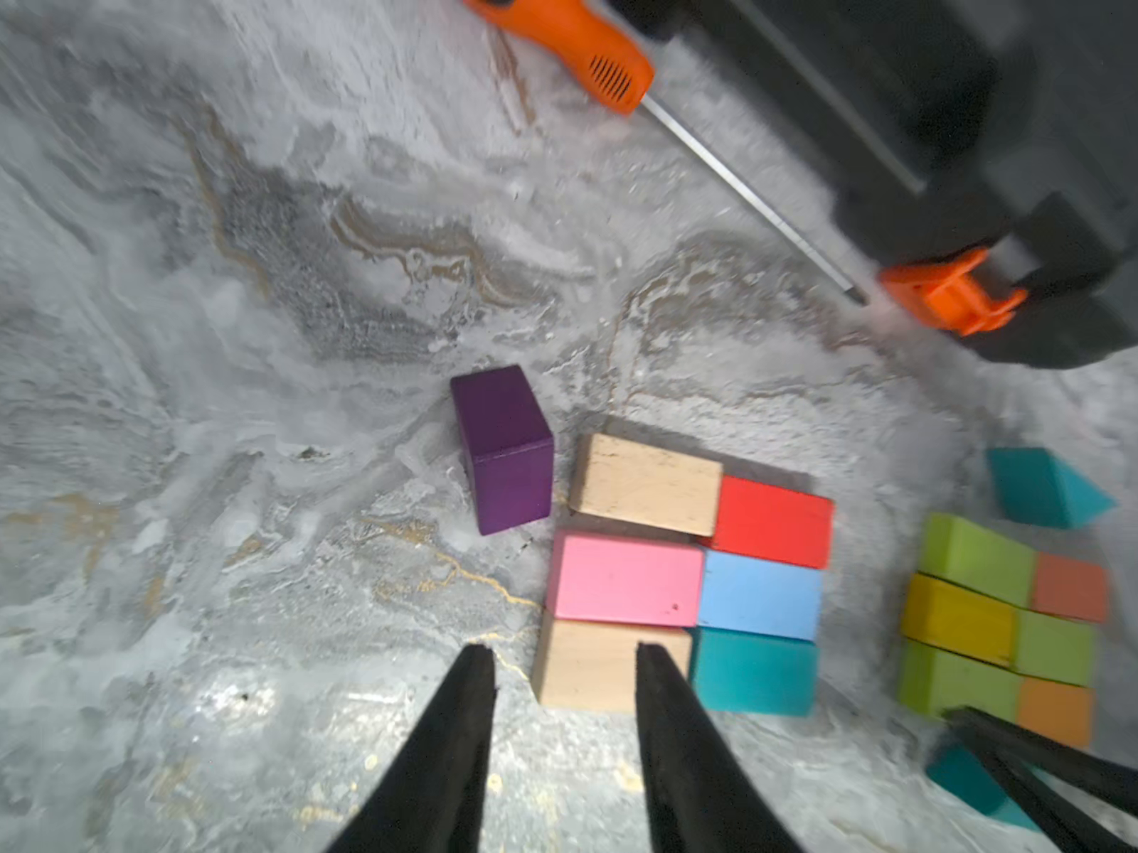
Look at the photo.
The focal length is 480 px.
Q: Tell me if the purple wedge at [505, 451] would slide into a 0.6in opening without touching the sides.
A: Nope.
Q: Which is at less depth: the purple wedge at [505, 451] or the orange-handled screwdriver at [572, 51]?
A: purple wedge
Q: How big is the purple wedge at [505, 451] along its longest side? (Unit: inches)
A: 2.2
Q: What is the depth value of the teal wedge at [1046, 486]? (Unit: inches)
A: 9.6
